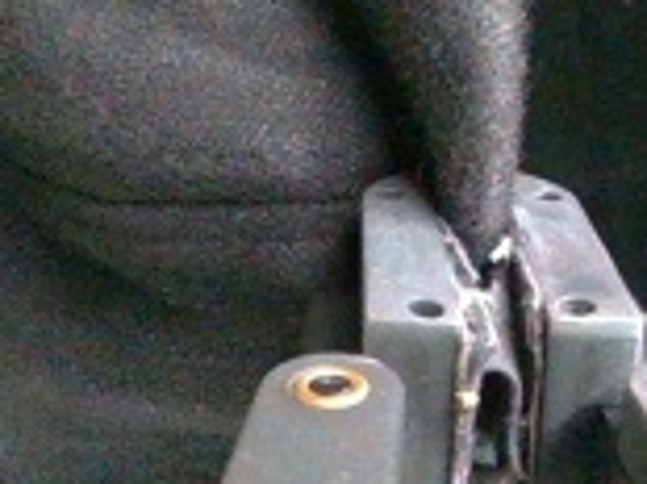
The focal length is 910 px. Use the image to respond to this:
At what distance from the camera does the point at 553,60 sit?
1.468 m

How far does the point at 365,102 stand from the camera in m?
0.121

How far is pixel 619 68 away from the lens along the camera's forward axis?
4.544ft

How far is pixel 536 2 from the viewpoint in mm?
1469

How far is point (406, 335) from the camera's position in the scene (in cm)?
8.2

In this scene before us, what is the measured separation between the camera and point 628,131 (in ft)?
4.573

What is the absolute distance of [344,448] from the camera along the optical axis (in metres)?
0.067

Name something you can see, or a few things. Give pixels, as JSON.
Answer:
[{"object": "black cap", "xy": [18, 123]}]

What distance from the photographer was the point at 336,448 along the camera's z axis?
2.66 inches
